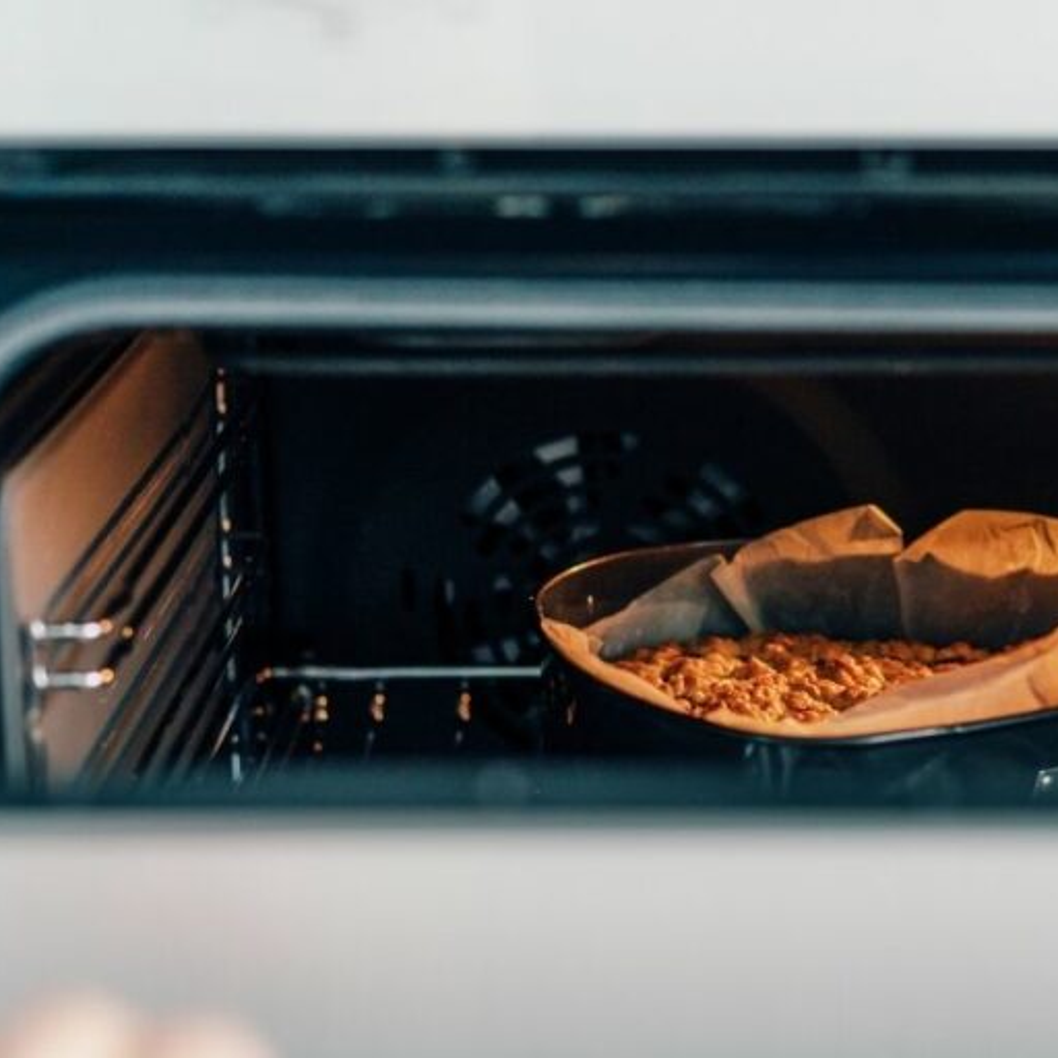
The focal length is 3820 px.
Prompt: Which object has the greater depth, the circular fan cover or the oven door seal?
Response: circular fan cover

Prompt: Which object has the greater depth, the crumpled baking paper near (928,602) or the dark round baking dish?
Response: crumpled baking paper

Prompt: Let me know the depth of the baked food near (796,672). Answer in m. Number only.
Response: 1.22

